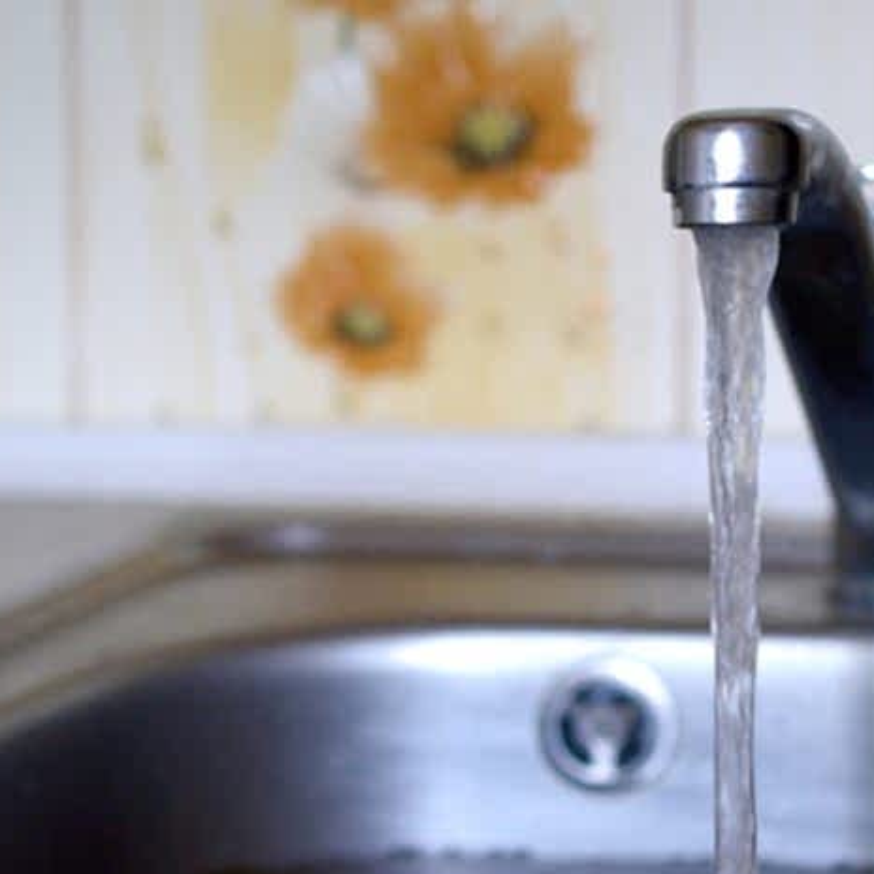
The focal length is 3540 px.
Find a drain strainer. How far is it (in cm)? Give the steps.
Position in the image: (609, 724)
Edges: (539, 743), (673, 709)
Size in the image = sqrt((673 - 539)**2 + (743 - 709)**2) = 138 px
True size ~ 4.4 cm
Depth = focal length * true size / size in the image = 3540 * 4.4 / 138 = 112.9 cm
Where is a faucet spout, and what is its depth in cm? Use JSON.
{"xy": [861, 353], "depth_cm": 100.3}
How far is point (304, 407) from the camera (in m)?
1.308
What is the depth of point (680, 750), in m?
1.122
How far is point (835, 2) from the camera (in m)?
1.225
